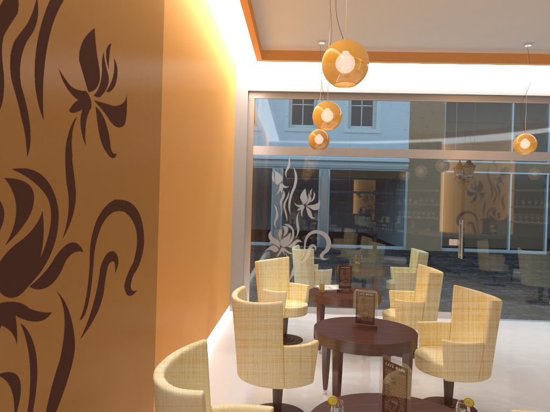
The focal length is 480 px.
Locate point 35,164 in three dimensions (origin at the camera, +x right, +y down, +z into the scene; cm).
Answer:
(-93, -16, 185)

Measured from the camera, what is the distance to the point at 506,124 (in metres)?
7.42

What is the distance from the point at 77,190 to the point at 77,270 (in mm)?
372

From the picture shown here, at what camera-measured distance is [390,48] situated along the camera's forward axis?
683 cm

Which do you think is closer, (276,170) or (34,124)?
(34,124)

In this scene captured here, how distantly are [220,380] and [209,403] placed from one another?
2313 mm

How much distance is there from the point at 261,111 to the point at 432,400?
4930mm

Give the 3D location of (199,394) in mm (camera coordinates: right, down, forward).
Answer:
(-283, 706, 1786)

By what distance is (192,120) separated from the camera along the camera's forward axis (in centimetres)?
453

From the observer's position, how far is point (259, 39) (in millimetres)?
6513

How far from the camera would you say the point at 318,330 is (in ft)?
13.1

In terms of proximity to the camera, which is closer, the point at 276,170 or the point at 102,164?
the point at 102,164

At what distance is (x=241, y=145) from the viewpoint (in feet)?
24.7

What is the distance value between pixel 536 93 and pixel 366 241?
11.3 feet

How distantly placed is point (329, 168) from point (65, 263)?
579 centimetres

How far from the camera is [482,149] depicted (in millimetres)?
7437

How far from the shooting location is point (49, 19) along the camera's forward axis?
6.31 feet

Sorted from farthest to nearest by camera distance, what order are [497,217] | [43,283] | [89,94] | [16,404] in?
1. [497,217]
2. [89,94]
3. [43,283]
4. [16,404]

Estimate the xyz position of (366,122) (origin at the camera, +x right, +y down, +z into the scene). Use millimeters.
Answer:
(1437, -1318, 7517)

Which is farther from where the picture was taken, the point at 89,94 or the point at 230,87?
the point at 230,87

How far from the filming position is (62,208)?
2.07 metres

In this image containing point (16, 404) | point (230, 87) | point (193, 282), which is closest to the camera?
point (16, 404)

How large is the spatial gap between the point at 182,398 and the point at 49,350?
637mm
